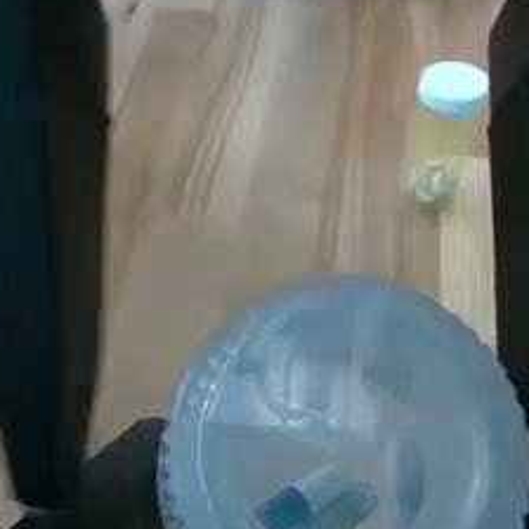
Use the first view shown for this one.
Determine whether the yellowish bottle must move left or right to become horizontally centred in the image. left
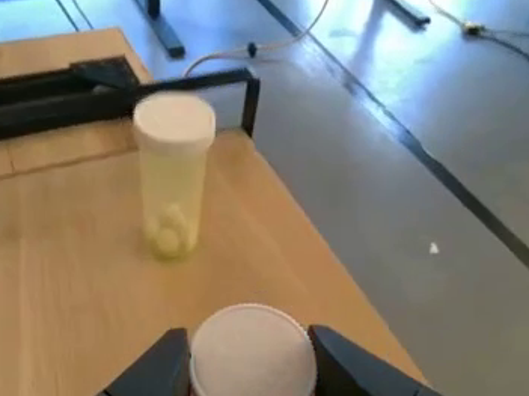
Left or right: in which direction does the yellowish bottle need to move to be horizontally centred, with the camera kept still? right
